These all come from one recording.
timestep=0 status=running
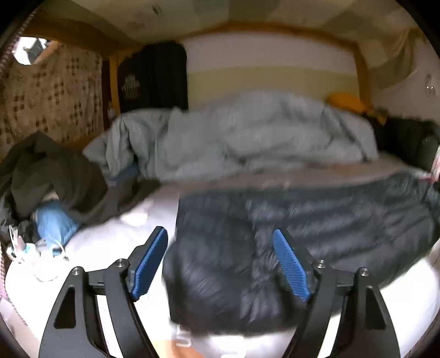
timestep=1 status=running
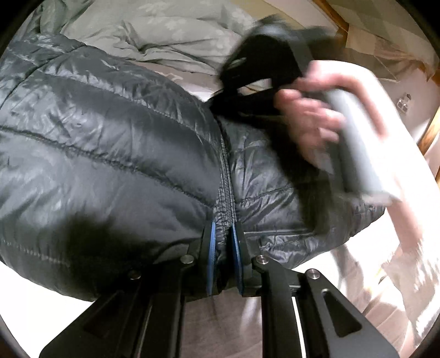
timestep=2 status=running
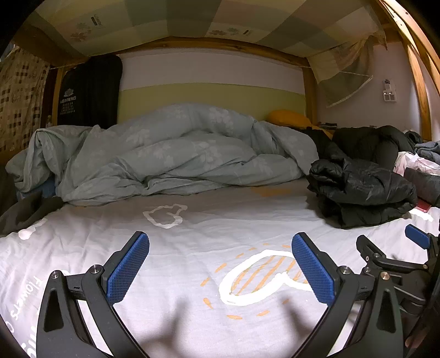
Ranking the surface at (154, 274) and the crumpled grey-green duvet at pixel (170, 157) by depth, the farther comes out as the crumpled grey-green duvet at pixel (170, 157).
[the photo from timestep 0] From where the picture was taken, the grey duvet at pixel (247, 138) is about 59.1 centimeters away.
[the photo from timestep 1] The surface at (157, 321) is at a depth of 4.0 centimeters.
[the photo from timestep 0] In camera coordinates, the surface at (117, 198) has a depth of 39.7 centimeters.
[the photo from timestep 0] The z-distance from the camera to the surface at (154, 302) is 17.5 centimeters.
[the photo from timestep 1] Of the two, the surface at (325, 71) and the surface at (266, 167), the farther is the surface at (266, 167).
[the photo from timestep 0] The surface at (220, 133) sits 63.1 centimeters from the camera.
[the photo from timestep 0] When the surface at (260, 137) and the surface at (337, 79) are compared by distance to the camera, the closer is the surface at (260, 137).
